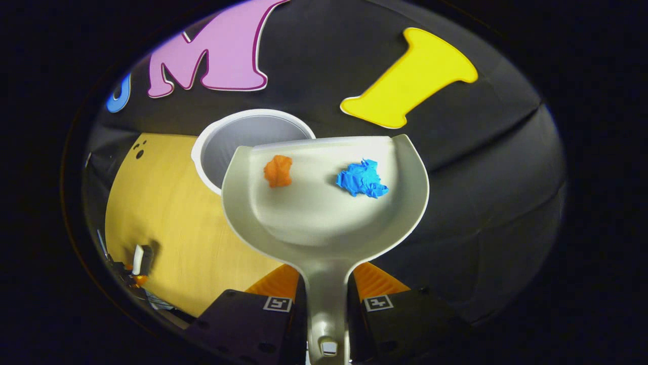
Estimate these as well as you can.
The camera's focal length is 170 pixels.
> Point to a white dustpan, then give the depth in mm. Format: JSON
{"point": [324, 223], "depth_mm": 164}
> Point to a blue scrap, then give the depth in mm. Format: JSON
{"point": [362, 178], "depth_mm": 169}
> What's the straight distance from the spot at <207, 214> over to the spot at <192, 156>? In mm, please. Format: JSON
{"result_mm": 255}
